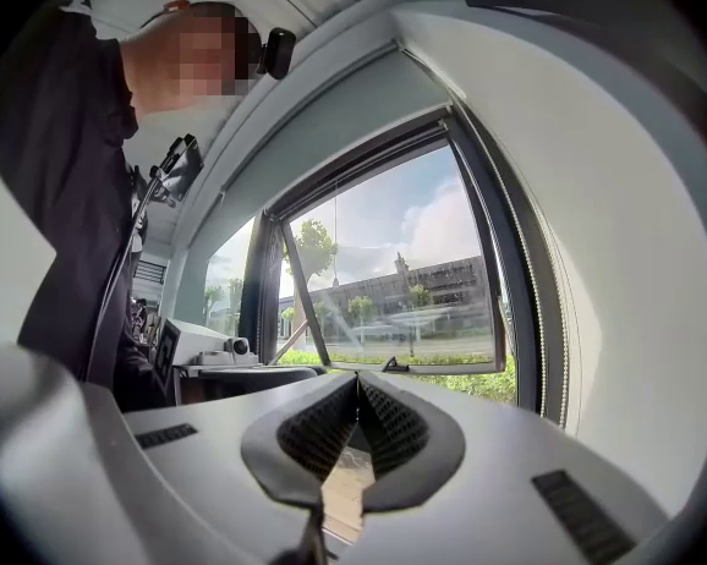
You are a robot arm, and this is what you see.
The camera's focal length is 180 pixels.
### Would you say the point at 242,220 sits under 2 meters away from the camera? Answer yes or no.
yes

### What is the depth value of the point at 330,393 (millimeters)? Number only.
79

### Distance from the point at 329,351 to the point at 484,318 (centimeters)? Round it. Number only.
68

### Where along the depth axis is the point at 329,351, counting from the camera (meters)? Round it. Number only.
0.87

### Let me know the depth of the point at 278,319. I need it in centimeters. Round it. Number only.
75

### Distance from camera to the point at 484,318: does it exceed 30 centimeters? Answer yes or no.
yes

